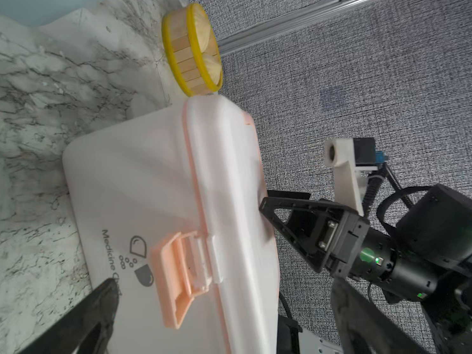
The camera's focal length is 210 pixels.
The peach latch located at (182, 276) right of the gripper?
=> No
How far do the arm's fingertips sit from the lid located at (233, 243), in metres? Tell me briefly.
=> That's about 0.053 metres.
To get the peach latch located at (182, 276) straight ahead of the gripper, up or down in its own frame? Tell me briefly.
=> Shift down.
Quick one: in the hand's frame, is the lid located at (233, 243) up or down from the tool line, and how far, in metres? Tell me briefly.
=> Move 0.022 metres down.
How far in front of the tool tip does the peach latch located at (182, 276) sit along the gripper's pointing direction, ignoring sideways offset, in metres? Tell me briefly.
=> It's 0.034 metres.
